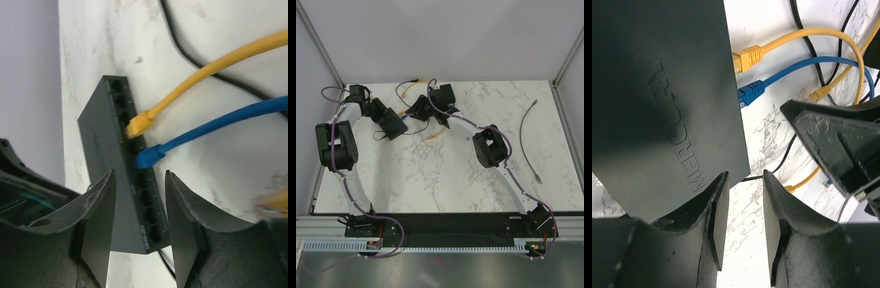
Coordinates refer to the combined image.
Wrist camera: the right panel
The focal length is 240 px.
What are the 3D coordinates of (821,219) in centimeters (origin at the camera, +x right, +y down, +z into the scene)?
(2.8, 2.4, 7.4)

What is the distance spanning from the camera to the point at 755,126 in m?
0.24

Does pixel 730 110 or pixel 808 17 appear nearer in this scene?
pixel 730 110

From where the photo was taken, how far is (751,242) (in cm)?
36.8

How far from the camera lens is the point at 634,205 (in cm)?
15.1

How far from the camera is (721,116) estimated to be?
165 millimetres

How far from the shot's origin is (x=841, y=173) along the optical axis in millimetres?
200

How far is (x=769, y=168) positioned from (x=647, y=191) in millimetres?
172

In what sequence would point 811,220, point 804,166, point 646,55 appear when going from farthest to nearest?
point 804,166 → point 646,55 → point 811,220

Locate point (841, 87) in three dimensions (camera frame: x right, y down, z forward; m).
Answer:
(0.145, -0.078, 0.315)

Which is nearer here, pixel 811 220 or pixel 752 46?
pixel 811 220

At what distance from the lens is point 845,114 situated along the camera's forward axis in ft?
0.72

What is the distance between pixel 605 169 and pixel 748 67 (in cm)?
11.3

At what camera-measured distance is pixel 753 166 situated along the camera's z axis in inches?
10.56

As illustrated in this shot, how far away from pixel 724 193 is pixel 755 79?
0.396 feet

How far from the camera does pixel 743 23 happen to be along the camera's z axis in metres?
0.17

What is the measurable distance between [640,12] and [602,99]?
1.70 inches
